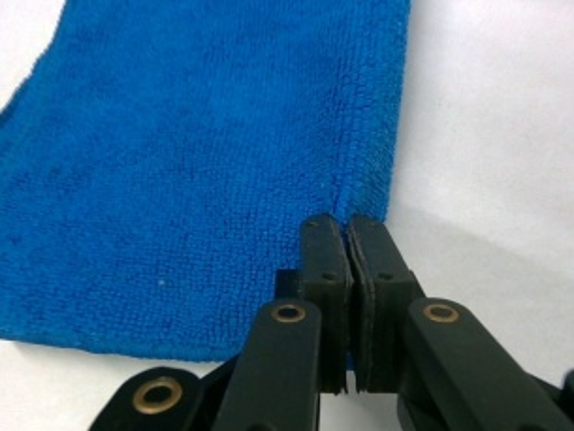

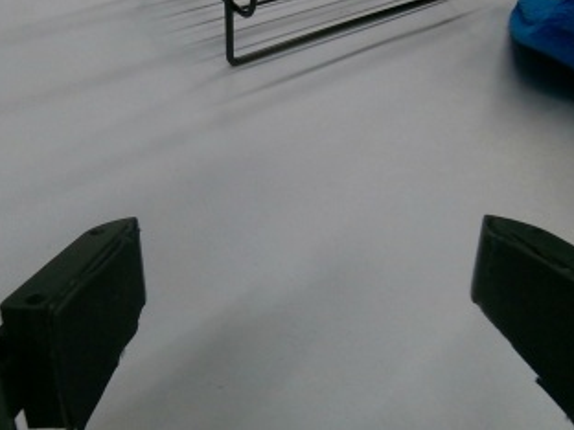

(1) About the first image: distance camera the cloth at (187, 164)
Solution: Close to 0.143 m.
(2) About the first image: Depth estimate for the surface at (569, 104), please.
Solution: It's roughly 0.121 m from the lens.
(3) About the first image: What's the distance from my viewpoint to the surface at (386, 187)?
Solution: Maybe 0.114 m.
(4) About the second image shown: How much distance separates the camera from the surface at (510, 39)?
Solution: That's 0.281 m.
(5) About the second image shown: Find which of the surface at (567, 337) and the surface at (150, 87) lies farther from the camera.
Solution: That's the surface at (150, 87).
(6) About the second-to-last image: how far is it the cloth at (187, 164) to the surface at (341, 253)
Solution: It's about 0.078 m.
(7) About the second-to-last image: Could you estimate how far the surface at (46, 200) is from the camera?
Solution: The camera is 0.154 m from the surface at (46, 200).
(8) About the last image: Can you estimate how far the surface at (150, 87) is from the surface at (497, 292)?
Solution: It comes to 0.186 m.
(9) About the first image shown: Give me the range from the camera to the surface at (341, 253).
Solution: Approximately 0.085 m.
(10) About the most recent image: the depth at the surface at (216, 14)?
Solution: I'd estimate 0.259 m.
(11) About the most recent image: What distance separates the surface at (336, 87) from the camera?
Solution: About 0.224 m from the camera.
